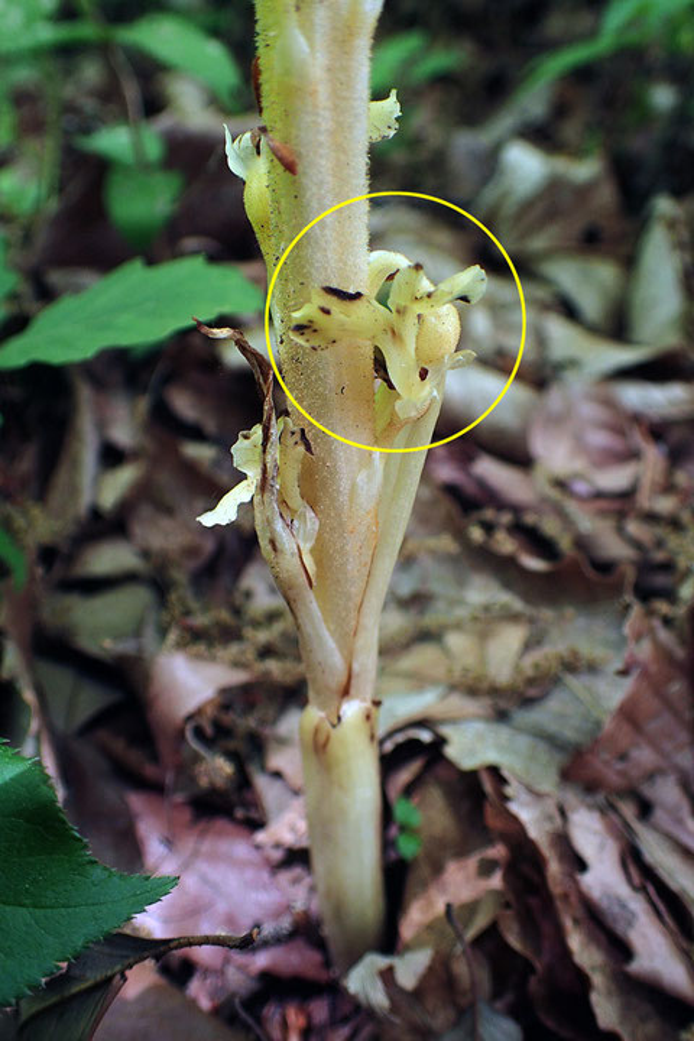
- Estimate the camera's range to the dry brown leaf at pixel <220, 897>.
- 159 mm.
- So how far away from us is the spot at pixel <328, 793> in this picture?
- Maybe 135 mm.
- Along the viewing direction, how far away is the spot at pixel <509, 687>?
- It's 175 mm away.
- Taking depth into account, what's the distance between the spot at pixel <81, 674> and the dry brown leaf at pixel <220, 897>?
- It comes to 45 mm.
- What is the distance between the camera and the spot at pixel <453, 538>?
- Around 203 mm.
